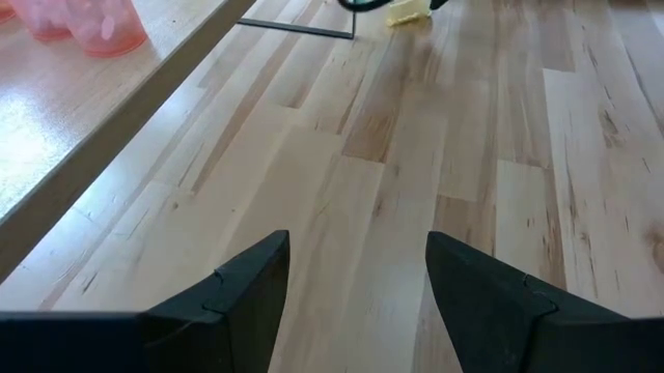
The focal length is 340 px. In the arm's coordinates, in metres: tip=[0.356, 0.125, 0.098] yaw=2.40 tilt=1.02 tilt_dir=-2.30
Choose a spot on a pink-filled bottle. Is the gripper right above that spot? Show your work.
Pink-filled bottle: pixel (105, 25)
Spot straight below the gripper: (358, 338)
Offset right in the picture ≈ -0.085 m
Offset up in the picture ≈ 0.059 m
Picture right, in the arm's axes = (cos(yaw), sin(yaw)) = (cos(2.40), sin(2.40)) = (-0.737, 0.675)
Picture up, in the arm's axes = (-sin(yaw), cos(yaw)) = (-0.675, -0.737)
Move = offset right × picture right + offset up × picture up = -0.085 × (-0.737, 0.675) + 0.059 × (-0.675, -0.737) = (0.023, -0.101) m
Goal = tip + move = (0.356, 0.125) + (0.023, -0.101) = (0.379, 0.024) m
Length of the move = √(0.023² + (-0.101)²) = 0.104 m
Lined up (within 0.02 m)? 0.104 ≥ 0.02, so no
